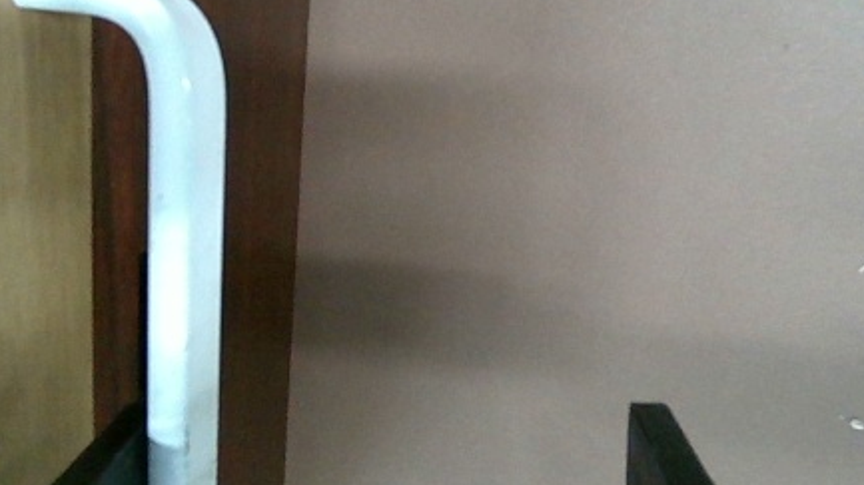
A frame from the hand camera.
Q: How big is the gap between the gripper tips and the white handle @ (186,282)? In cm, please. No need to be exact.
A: 6
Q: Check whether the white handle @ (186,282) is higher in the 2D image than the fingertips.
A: yes
